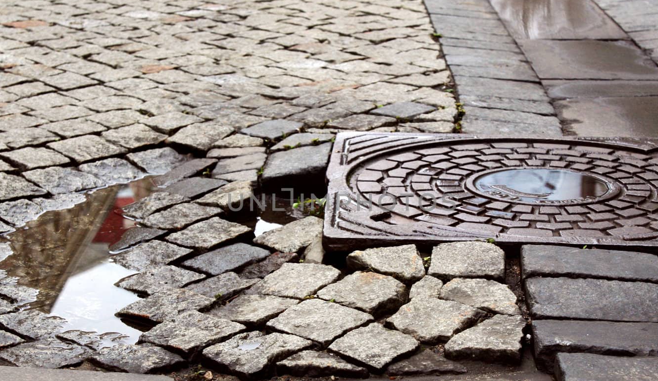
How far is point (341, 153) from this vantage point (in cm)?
417

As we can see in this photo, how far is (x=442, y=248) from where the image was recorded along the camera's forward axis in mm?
3174

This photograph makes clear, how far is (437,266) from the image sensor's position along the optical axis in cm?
306

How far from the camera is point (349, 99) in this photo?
530 centimetres

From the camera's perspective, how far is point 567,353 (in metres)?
2.47

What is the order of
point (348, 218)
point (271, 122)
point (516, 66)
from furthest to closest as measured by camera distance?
1. point (516, 66)
2. point (271, 122)
3. point (348, 218)

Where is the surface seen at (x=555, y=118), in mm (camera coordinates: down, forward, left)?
(-425, 4894, -1334)

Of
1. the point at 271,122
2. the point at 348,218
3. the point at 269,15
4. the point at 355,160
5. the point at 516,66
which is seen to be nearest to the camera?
the point at 348,218

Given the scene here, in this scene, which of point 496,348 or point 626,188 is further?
point 626,188

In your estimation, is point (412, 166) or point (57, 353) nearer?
point (57, 353)

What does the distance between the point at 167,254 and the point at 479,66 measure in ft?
10.9

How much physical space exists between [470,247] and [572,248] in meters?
0.38

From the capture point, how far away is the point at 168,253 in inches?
136

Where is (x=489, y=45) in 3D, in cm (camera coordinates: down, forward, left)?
(-114, 657, -127)

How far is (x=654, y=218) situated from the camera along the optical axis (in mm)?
3331

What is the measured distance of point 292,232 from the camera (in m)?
3.58

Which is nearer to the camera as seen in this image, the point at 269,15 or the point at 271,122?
the point at 271,122

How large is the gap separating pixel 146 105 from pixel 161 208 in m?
1.54

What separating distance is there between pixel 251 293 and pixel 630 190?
1.73 metres

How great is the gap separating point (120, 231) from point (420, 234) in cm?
135

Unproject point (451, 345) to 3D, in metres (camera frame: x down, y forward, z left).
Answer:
(0.48, 2.58, -0.38)

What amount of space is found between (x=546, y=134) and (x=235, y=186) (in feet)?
5.78

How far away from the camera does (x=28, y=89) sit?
5562 mm
